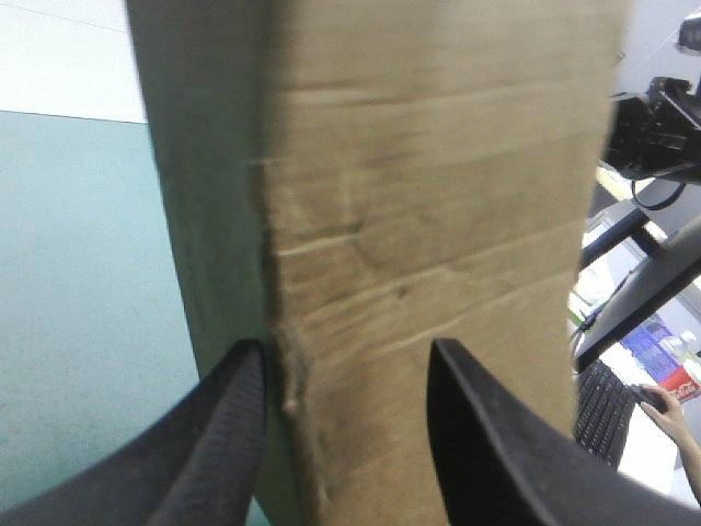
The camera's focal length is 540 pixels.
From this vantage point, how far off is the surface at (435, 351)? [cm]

11.0 cm.

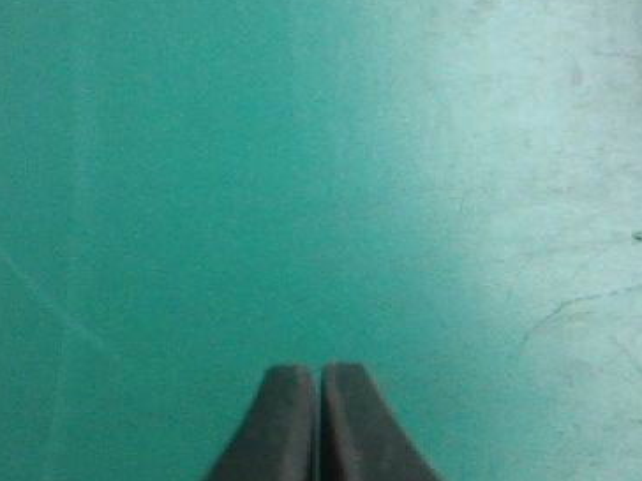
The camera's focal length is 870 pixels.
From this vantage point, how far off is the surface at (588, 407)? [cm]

24.4 cm.

